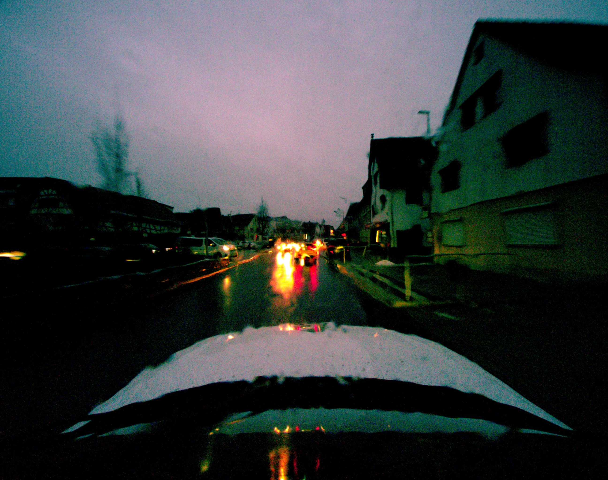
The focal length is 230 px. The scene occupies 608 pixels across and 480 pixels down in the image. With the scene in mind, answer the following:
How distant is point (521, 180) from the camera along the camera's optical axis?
24.5ft

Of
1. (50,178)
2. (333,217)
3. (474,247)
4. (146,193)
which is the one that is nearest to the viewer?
(474,247)

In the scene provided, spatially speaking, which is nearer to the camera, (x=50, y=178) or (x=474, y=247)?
(x=474, y=247)

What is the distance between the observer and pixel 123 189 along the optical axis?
7.90m

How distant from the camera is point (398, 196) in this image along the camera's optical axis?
1810cm

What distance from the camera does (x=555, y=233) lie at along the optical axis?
258 inches

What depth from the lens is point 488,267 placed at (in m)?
9.01

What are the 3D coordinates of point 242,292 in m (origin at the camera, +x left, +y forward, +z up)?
(1.98, 6.86, -1.60)

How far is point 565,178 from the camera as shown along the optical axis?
6199 millimetres

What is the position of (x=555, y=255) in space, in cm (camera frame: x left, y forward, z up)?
(-713, 656, -47)

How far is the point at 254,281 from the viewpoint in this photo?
8.77 m

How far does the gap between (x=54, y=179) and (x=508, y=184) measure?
4797 centimetres

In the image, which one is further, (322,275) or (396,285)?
(322,275)

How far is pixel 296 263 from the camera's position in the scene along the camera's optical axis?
16362 millimetres

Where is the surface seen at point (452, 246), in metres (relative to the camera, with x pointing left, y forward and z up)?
(-7.18, 11.33, -0.38)

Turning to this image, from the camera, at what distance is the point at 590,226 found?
5.74m

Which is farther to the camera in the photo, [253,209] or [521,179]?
[253,209]

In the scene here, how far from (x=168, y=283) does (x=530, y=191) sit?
12.7 m

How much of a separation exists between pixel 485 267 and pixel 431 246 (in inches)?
137

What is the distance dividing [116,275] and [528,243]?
12722 millimetres

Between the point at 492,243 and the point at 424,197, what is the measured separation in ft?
32.7

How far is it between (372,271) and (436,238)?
5.54 m

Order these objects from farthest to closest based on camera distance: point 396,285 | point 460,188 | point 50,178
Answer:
point 50,178
point 460,188
point 396,285
